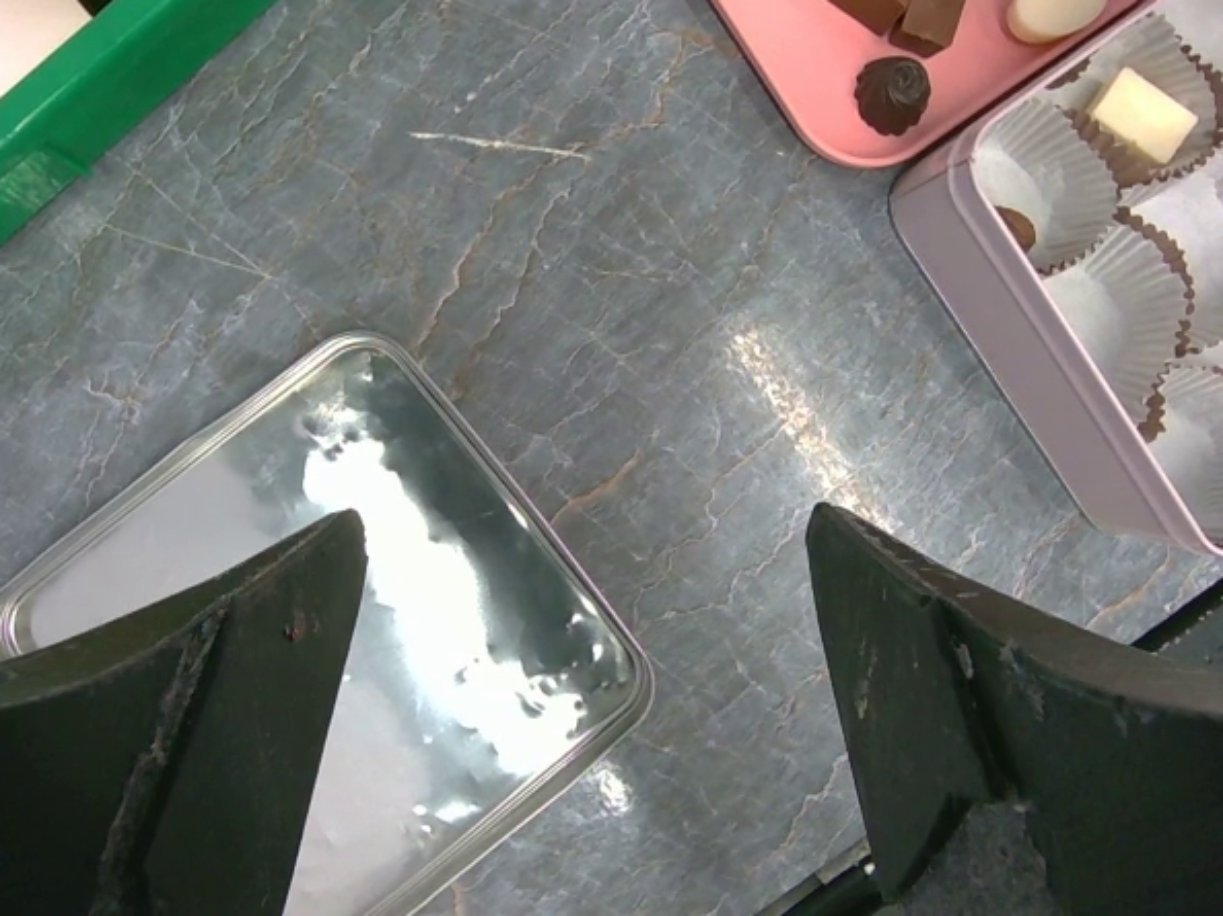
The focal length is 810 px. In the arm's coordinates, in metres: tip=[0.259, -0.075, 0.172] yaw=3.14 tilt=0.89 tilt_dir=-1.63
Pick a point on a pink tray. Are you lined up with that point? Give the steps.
Pink tray: at (810, 50)
Where the gripper would land if lowered straight down: (561, 478)
Offset right in the image ≈ 0.099 m
Offset up in the image ≈ 0.166 m
Image right, in the arm's axes = (cos(yaw), sin(yaw)) = (cos(3.14), sin(3.14)) = (-1.000, 0.002)
Image up, in the arm's axes = (-sin(yaw), cos(yaw)) = (-0.002, -1.000)
Move = offset right · image right + offset up · image up = 0.099 · (-1.000, 0.002) + 0.166 · (-0.002, -1.000) = (-0.099, -0.166) m
New position = tip + move = (0.259, -0.075) + (-0.099, -0.166) = (0.160, -0.241) m
Length of the move = √((-0.099)² + (-0.166)²) = 0.193 m
Lined up (within 0.02 m)? 0.193 ≥ 0.02, so no
